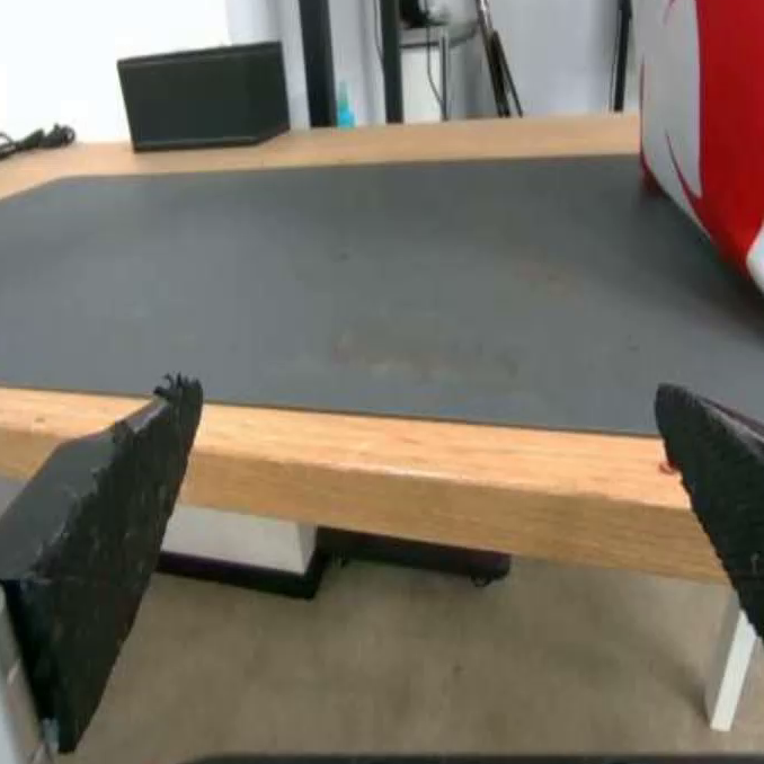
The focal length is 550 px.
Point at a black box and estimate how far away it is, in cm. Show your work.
Location: (218, 97)
Edge pixels: (125, 108), (285, 90)
Size in the image = sqrt((285 - 125)^2 + (108 - 90)^2) = 161 px
Real size ≈ 22.5 cm
Depth = focal length * real size / size in the image = 550 * 22.5 / 161 = 76.9 cm
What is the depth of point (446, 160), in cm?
58.5
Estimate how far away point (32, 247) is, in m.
0.477
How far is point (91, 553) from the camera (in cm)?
8.6
